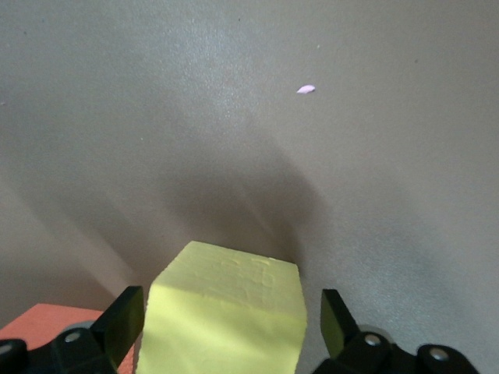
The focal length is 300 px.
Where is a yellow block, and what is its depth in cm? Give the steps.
Location: (226, 313)
Endpoints: (146, 307), (304, 307)
Size in the image = 304 - 146 = 158 px
Real size: about 6.4 cm
Depth = focal length * real size / size in the image = 300 * 6.4 / 158 = 12.2 cm
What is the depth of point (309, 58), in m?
0.157
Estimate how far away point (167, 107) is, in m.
0.164
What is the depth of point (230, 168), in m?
0.168
